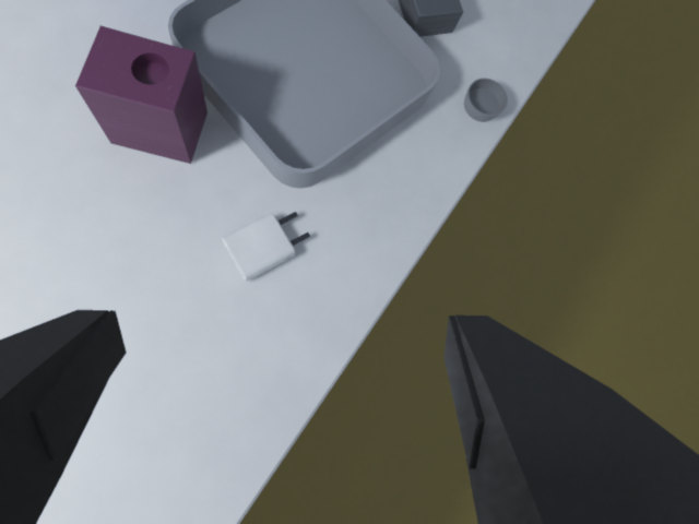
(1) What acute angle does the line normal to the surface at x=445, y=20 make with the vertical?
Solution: 90°
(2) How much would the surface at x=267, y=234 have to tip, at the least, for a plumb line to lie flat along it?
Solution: 90°
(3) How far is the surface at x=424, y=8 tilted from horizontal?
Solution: 1°
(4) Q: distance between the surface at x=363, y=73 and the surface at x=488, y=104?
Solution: 4.5 inches
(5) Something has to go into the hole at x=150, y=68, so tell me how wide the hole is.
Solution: 0.9 inches
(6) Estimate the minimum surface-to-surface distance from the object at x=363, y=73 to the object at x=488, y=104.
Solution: 1.2 inches
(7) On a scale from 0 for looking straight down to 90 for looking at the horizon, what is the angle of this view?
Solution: 17°
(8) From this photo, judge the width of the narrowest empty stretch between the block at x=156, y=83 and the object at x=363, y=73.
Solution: 0.3 inches
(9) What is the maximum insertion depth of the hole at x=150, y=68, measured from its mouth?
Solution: 0.4 inches
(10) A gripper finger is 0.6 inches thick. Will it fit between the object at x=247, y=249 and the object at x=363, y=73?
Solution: yes
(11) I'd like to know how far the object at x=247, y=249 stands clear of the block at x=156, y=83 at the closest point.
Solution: 2.7 inches
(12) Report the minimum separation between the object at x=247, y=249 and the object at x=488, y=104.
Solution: 7.1 inches
